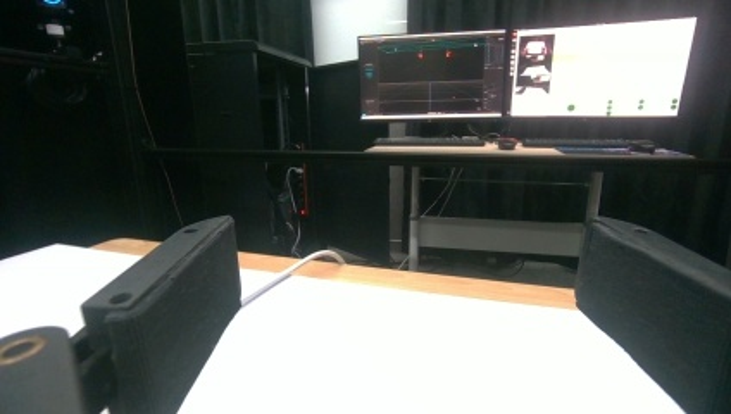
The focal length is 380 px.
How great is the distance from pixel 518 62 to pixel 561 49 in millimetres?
161

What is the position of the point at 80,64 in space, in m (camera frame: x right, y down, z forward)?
(-0.883, -0.445, 1.153)

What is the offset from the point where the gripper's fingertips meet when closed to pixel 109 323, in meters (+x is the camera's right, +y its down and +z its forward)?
(-0.047, 0.009, -0.057)

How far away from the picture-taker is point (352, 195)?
213.9 cm

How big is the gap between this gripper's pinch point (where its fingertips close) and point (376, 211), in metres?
1.945

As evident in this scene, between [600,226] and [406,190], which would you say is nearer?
[600,226]

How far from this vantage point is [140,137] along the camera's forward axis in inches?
53.27

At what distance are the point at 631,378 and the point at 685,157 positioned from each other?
3.444ft

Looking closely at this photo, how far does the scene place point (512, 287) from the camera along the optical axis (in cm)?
47.7

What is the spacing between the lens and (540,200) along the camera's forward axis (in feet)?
6.674

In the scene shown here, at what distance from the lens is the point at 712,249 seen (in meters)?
1.889

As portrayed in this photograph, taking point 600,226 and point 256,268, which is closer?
point 600,226

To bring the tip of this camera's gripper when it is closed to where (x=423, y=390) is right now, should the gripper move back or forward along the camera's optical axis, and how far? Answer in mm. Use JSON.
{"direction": "forward", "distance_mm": 170}

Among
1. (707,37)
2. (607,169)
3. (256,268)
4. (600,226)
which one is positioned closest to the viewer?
(600,226)

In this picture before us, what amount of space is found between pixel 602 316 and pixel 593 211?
1.733 m

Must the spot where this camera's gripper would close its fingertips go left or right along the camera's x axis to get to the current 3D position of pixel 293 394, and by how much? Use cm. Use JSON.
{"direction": "left", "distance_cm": 6.1}

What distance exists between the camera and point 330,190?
222.8 cm

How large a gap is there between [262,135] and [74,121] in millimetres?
659

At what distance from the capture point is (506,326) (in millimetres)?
369

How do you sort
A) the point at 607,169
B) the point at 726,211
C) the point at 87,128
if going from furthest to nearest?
the point at 726,211, the point at 87,128, the point at 607,169

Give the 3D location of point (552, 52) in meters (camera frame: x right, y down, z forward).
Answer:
(0.749, -0.618, 1.478)

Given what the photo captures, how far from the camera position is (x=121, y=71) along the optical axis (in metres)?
1.238

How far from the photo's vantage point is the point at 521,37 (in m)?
1.507

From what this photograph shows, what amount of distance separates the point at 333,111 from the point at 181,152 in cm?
100.5

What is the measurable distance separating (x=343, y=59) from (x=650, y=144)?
166.1 centimetres

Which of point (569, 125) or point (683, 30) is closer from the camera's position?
point (683, 30)

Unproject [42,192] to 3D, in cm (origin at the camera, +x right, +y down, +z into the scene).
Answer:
(-98.6, -4.8, 113.5)
